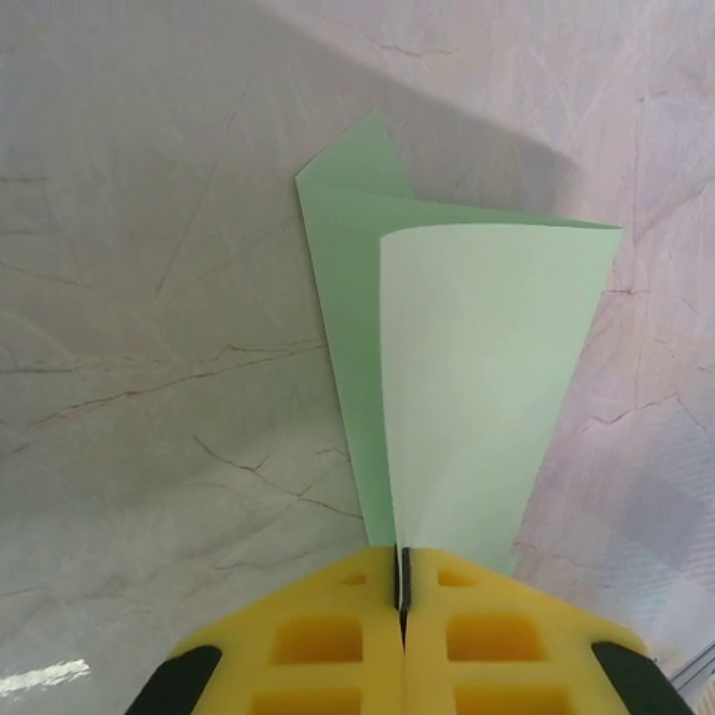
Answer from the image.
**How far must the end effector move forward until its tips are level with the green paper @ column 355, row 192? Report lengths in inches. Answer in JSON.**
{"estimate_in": 1.5}

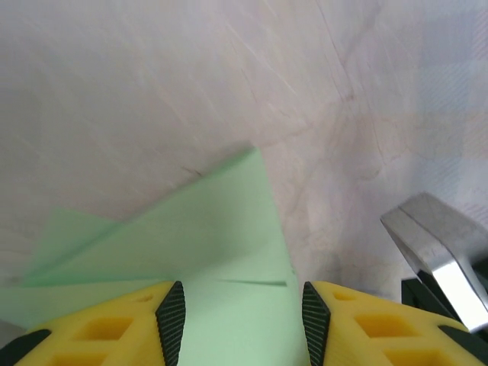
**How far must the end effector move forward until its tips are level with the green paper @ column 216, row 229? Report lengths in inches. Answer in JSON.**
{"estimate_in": 0.7}

